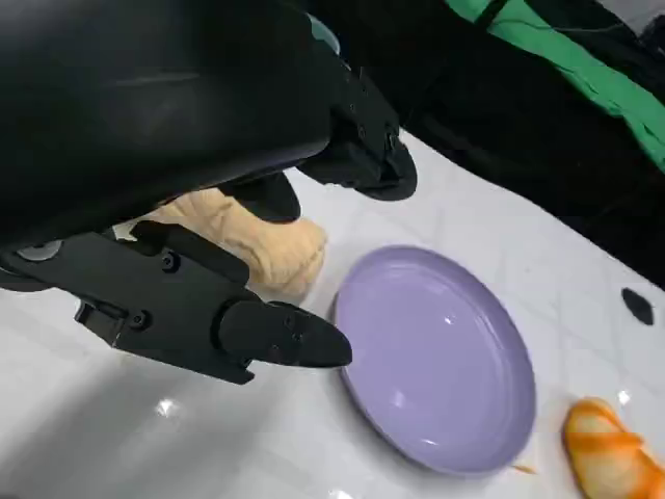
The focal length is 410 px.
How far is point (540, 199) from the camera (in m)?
0.83
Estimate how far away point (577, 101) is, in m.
0.71
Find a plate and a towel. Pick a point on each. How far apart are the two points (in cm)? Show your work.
Plate: at (437, 359), depth ~ 34.9 cm
Towel: at (249, 241), depth ~ 28.7 cm
Difference across the image ~ 17.7 cm
Depth difference = 34.9 - 28.7 = 6.2 cm
Distance = sqrt(difference across the image**2 + depth difference**2) = sqrt(17.7**2 + 6.2**2) = 18.8 cm
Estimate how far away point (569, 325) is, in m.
0.46
